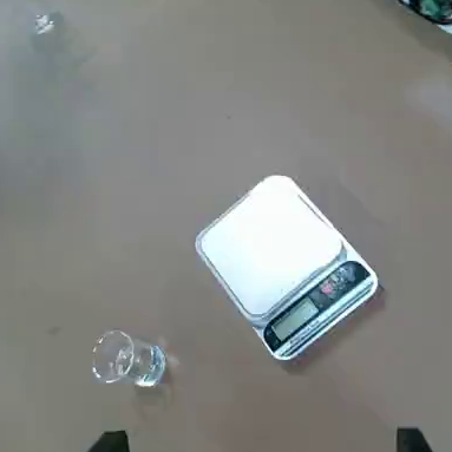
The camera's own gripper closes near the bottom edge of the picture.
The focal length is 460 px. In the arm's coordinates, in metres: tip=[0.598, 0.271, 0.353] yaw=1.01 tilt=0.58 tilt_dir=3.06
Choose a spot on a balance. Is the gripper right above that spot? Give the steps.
Balance: pixel (286, 267)
Where the gripper would land: (385, 450)
Gap right in the image ~ -0.092 m
Gap up in the image ~ 0.199 m
Image right, in the arm's axes = (cos(yaw), sin(yaw)) = (cos(1.01), sin(1.01)) = (0.532, 0.847)
Image up, in the arm's axes = (-sin(yaw), cos(yaw)) = (-0.847, 0.532)
Move = gap right * image right + gap up * image up = -0.092 * (0.532, 0.847) + 0.199 * (-0.847, 0.532) = (-0.217, 0.028) m
Goal = tip + move = (0.598, 0.271) + (-0.217, 0.028) = (0.381, 0.299) m
Length of the move = sqrt((-0.217)**2 + 0.028**2) = 0.219 m
Lined up (within 0.02 m)? 0.219 >= 0.02, so no
